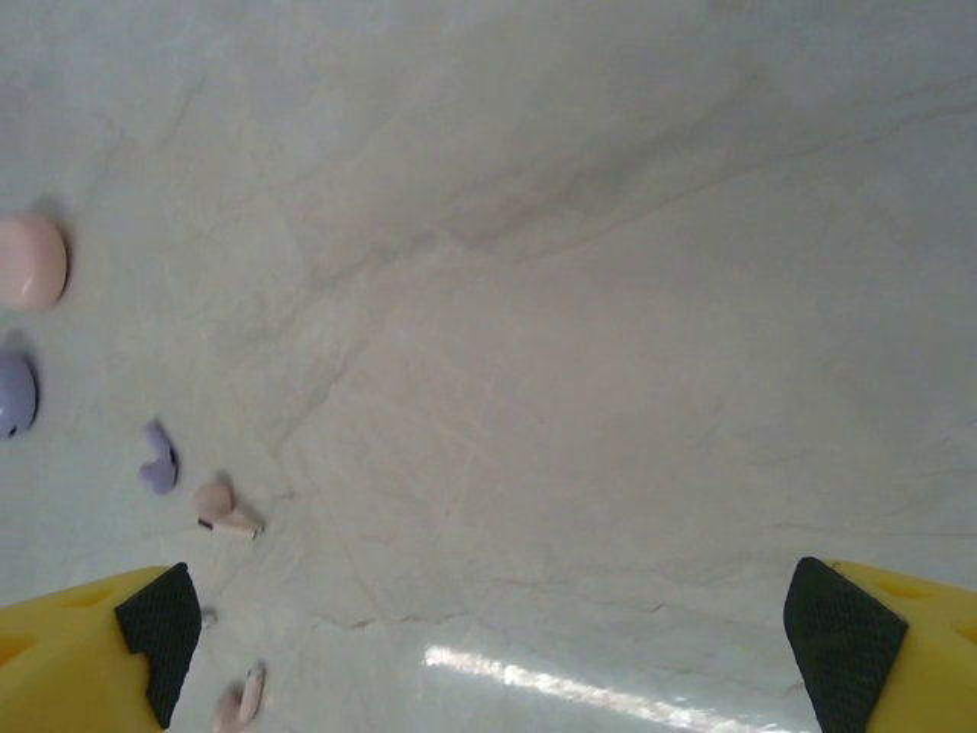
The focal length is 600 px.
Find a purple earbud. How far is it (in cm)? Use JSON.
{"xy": [164, 457], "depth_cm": 25.8}
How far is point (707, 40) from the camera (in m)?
0.153
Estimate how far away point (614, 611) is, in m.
0.168
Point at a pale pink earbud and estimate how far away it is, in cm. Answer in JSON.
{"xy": [222, 509], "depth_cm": 24.0}
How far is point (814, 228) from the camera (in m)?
0.142
